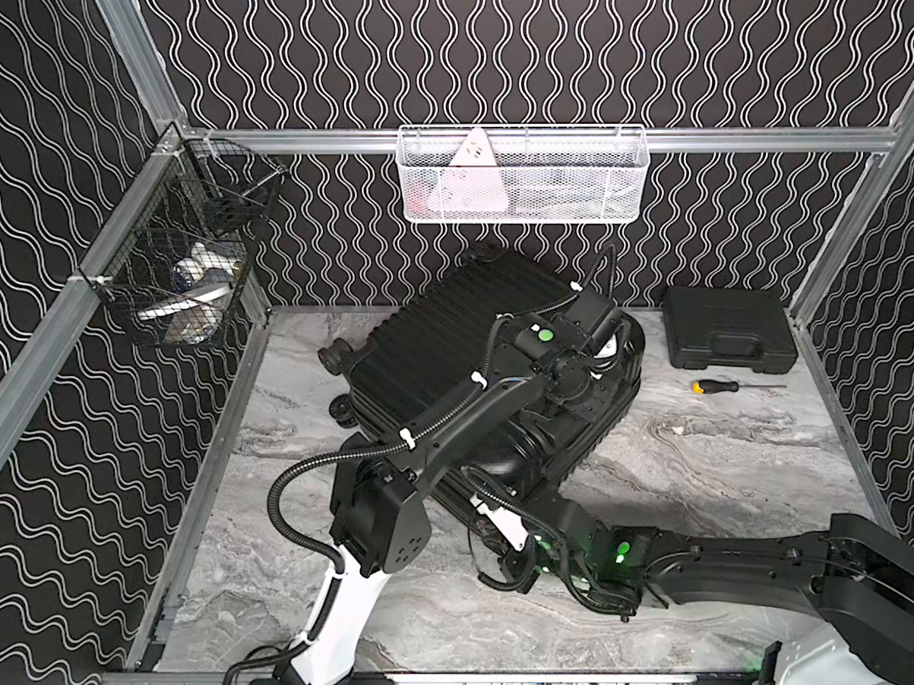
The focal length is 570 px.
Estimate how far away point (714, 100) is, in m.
0.922
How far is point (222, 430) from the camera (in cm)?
109.0
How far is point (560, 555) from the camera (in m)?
0.628
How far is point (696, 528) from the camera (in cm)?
92.5
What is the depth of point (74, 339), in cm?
67.7
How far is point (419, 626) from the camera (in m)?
0.829
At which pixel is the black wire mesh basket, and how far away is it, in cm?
(176, 269), 85.5 cm
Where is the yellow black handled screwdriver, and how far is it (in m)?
(701, 386), 1.077 m
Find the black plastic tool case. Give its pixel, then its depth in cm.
(740, 328), 112.6 cm
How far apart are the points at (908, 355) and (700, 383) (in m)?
0.328
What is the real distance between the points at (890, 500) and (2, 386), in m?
1.284
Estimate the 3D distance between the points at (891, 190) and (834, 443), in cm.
45.6
